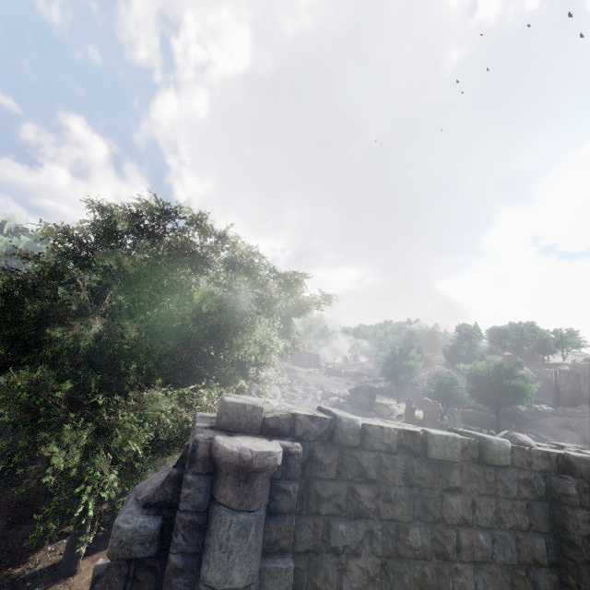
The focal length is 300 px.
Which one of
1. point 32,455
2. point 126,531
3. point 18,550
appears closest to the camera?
point 126,531

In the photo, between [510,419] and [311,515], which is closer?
[311,515]

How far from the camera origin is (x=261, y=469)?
9.96ft

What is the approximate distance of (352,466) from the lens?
3.94m

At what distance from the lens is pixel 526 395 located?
156 ft

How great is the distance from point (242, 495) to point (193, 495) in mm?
567

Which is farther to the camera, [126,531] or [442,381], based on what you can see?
[442,381]

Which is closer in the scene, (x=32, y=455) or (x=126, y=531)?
(x=126, y=531)

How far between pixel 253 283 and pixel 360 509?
1647 cm

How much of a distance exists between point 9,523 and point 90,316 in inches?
358

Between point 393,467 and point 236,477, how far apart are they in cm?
228

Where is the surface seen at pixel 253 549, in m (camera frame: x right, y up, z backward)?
(-0.42, -2.58, -2.98)

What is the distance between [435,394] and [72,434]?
60.5 m

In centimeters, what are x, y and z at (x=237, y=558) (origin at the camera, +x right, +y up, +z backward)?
(-56, -257, -288)

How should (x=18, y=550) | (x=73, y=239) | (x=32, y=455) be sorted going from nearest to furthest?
(x=73, y=239), (x=18, y=550), (x=32, y=455)

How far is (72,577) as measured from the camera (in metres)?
7.79

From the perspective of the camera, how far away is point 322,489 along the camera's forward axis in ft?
12.4

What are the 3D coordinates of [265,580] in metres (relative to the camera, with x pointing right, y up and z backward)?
(-0.31, -3.01, -3.11)

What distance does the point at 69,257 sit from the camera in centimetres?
721

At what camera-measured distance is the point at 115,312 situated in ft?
31.2

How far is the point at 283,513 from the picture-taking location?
3338 millimetres

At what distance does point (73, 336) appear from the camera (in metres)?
4.88

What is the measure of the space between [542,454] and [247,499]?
4861mm
